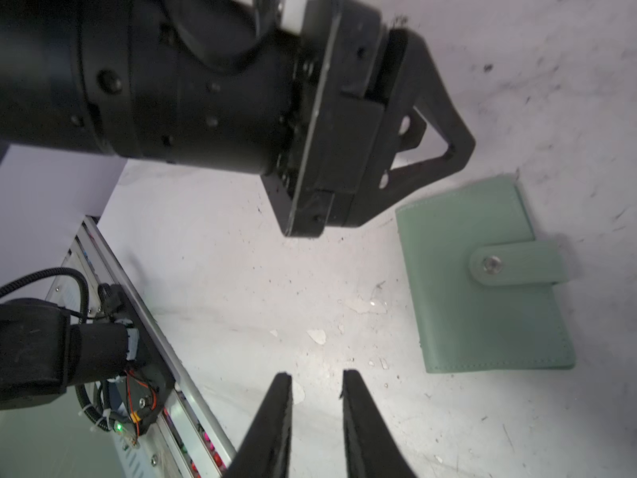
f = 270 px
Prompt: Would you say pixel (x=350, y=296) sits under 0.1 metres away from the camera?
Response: nope

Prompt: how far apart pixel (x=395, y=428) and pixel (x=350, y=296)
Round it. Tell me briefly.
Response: About 0.09 metres.

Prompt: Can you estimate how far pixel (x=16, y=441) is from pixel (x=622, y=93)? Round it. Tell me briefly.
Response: Best guess: 0.87 metres.

